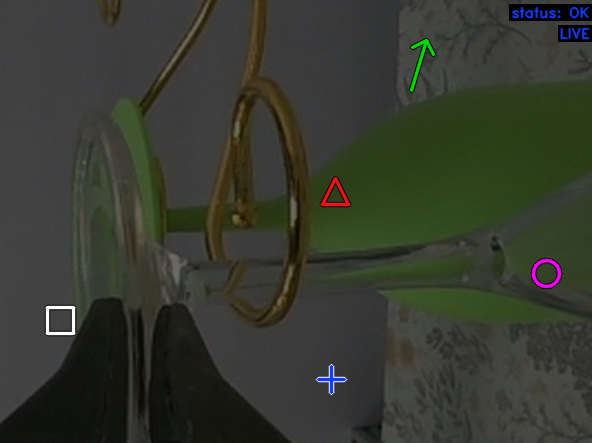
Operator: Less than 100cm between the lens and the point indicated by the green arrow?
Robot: Yes
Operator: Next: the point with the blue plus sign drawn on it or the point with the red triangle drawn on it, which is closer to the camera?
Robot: The point with the red triangle drawn on it
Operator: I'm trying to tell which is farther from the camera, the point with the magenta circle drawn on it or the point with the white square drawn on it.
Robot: The point with the white square drawn on it
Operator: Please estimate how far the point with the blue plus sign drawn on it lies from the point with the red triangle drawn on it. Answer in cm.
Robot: 70.7cm
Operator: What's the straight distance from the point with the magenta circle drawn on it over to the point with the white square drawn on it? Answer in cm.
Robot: 71.3cm
